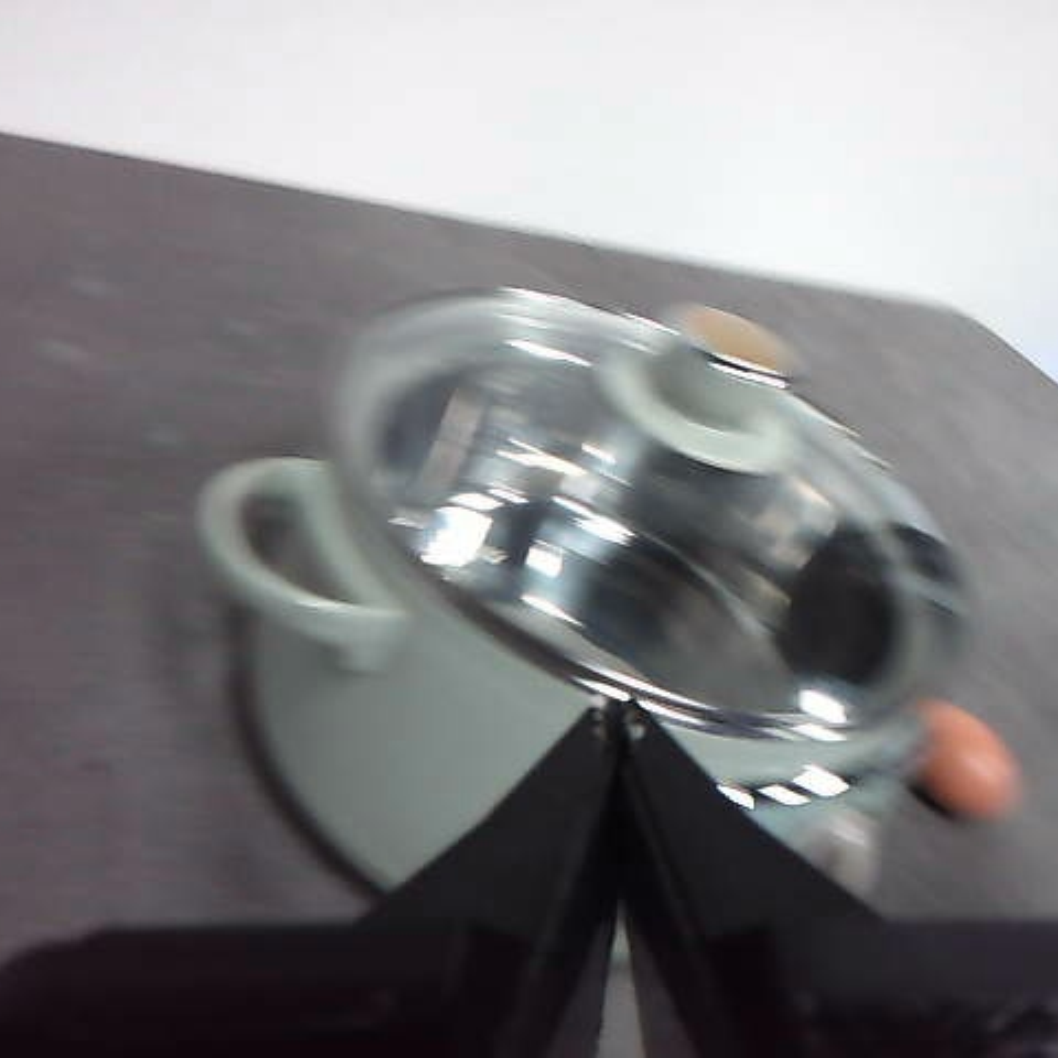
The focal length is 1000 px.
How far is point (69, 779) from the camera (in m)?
0.33
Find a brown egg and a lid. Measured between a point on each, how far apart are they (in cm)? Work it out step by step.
Brown egg: at (968, 772), depth ≈ 47.3 cm
Lid: at (803, 563), depth ≈ 43.3 cm
Offset across the image ≈ 13.1 cm
Depth offset = 47.3 - 43.3 = 4.0 cm
Total distance = √(offset across the image² + depth offset²) = √(13.1² + 4.0²) = 13.7 cm
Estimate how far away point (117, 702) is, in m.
0.36
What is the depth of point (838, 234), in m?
1.03
